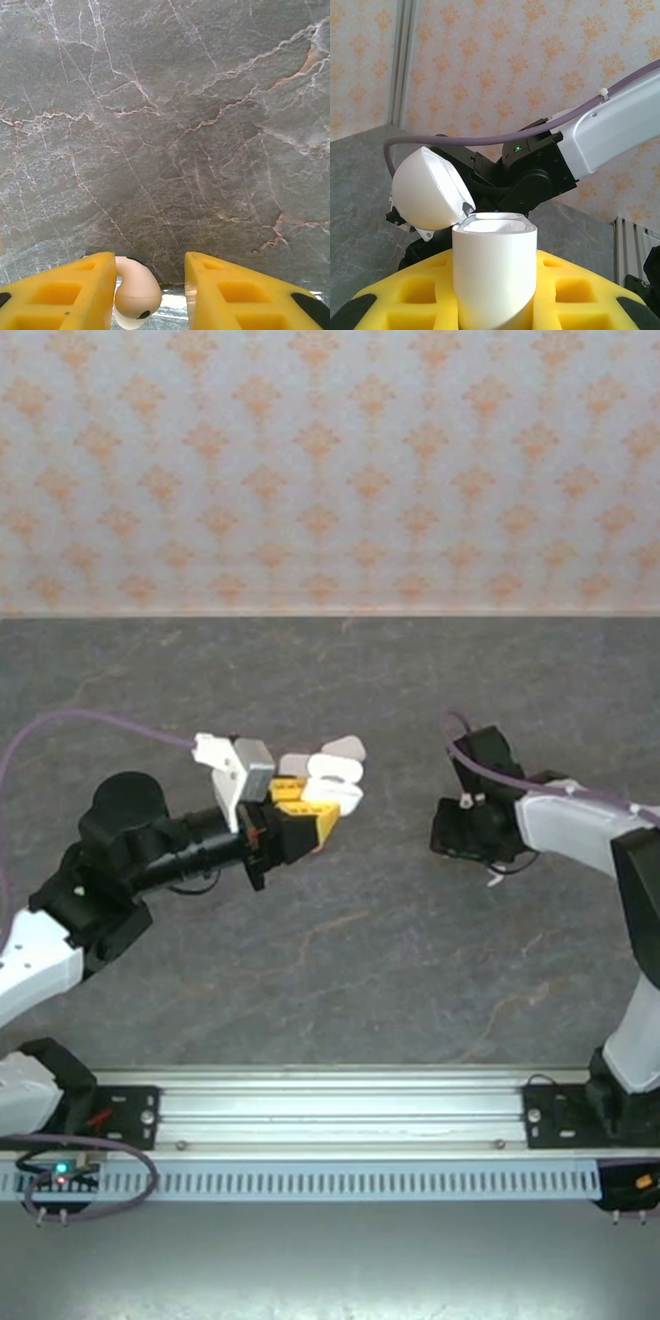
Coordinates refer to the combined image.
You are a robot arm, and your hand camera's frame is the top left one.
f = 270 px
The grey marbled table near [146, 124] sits 91 millimeters from the camera.
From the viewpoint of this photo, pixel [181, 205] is 92 millimeters away.
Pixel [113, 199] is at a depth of 96 millimeters.
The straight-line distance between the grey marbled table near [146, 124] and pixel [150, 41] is 27 millimeters.
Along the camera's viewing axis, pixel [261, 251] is 90 millimeters out.
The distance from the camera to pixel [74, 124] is 95 millimeters.
